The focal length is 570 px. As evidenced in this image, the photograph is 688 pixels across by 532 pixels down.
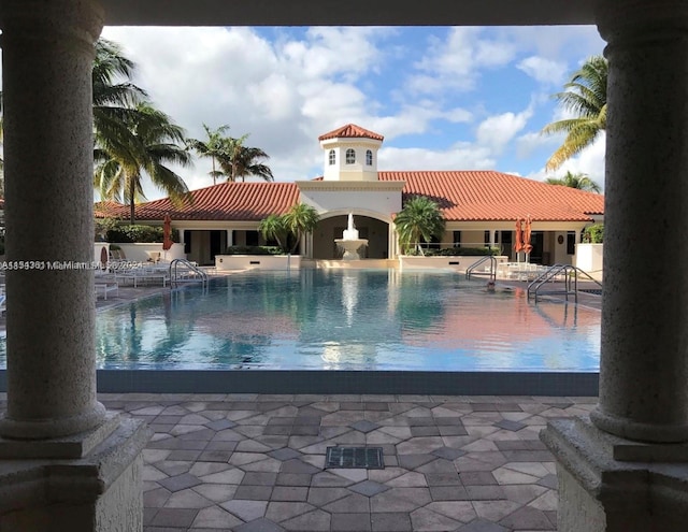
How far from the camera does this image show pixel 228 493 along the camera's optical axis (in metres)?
3.41

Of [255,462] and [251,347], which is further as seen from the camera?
[251,347]

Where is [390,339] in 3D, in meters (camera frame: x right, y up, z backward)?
(0.73, -1.14, -8.81)

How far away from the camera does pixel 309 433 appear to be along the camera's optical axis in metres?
4.47

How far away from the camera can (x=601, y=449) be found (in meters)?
2.38

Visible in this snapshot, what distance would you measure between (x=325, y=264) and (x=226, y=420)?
2497 centimetres

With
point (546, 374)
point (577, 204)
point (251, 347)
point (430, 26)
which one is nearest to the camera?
point (430, 26)

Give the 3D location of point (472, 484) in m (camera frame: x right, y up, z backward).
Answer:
(0.80, -1.37, -3.55)

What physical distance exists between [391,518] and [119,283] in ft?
56.2

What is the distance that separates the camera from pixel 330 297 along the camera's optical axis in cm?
1497

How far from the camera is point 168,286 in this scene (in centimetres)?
1805

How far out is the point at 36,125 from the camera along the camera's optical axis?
2.38m

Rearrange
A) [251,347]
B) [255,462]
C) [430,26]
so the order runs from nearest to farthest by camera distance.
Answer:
1. [430,26]
2. [255,462]
3. [251,347]

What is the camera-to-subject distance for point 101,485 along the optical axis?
2.30 metres

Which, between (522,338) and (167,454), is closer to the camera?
(167,454)

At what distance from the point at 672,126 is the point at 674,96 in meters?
0.12

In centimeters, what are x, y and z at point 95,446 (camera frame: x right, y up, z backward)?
(-107, -78, -245)

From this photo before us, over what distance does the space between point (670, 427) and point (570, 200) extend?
3249 centimetres

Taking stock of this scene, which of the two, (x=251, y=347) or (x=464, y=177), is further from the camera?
(x=464, y=177)

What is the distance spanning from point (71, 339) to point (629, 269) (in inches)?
93.3

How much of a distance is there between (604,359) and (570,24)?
180 centimetres

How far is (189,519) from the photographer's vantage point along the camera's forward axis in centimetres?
311

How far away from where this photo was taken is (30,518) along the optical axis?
7.53ft
